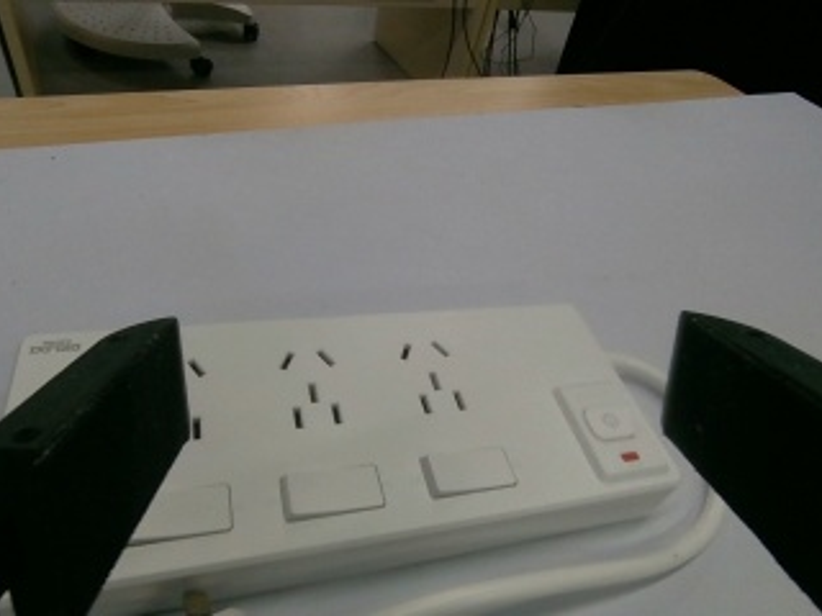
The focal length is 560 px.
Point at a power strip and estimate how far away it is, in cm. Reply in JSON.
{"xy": [425, 435], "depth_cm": 18.4}
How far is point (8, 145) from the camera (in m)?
0.327
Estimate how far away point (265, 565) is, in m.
0.150
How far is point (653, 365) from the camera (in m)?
0.260
